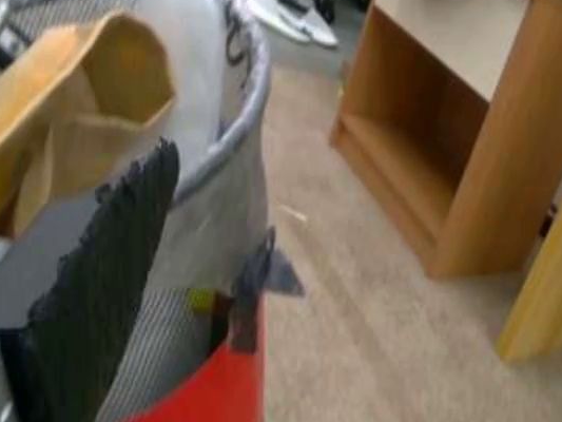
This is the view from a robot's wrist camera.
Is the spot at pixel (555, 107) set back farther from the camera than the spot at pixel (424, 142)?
No.
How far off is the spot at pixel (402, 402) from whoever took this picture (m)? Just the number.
0.731
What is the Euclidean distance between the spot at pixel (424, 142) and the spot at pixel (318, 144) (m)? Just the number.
0.274
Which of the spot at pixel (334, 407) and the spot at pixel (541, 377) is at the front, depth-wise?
spot at pixel (334, 407)
